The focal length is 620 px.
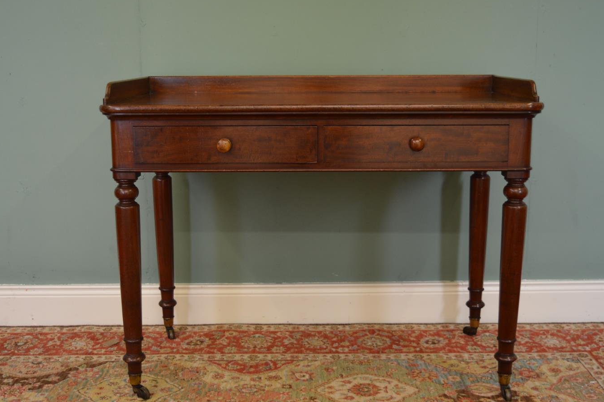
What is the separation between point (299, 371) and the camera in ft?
7.47

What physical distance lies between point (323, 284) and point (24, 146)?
55.4 inches

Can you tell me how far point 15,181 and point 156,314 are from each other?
2.72 ft

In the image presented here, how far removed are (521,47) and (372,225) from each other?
37.8 inches

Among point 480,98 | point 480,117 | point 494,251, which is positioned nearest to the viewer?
point 480,117

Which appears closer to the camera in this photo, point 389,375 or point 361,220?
point 389,375

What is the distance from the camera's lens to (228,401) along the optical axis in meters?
2.07

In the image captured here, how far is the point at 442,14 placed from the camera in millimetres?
2539

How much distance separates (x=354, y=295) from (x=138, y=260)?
1031 millimetres

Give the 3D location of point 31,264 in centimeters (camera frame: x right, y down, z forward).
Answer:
(-118, 28, 270)

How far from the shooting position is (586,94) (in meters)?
2.60

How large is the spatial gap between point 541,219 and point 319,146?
4.14 feet

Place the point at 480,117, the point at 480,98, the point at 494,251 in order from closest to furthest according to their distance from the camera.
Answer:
1. the point at 480,117
2. the point at 480,98
3. the point at 494,251

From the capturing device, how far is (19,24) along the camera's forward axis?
2530 millimetres

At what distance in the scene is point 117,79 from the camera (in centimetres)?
256

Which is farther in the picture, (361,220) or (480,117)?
(361,220)

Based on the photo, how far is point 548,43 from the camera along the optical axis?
8.42 feet

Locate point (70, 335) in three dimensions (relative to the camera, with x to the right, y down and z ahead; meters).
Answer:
(-0.97, 0.57, 2.60)

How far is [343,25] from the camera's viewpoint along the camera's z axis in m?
2.54

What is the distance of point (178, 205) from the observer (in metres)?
2.66

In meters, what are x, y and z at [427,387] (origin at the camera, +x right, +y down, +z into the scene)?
(0.44, 0.65, 2.16)

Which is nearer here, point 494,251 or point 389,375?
point 389,375

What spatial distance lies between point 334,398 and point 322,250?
759 millimetres
